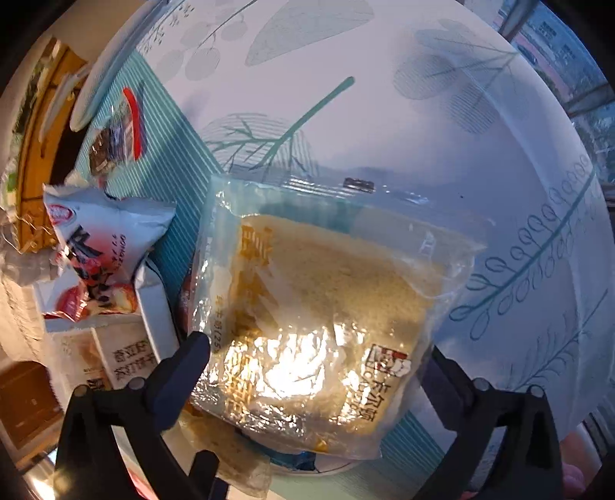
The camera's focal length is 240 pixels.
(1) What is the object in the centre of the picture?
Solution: It is a clear plastic package containing a flat, pale tan item that resembles bread or a wafer.
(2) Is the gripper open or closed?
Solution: The gripper is open, with its fingers spread apart.
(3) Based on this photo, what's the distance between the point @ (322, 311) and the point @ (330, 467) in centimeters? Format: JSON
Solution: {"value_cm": 15.0}
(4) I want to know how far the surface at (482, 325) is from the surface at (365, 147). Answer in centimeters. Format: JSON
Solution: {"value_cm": 9.8}
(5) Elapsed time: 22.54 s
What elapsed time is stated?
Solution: 22.54 seconds
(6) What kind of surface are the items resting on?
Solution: A table with a leaf-patterned covering
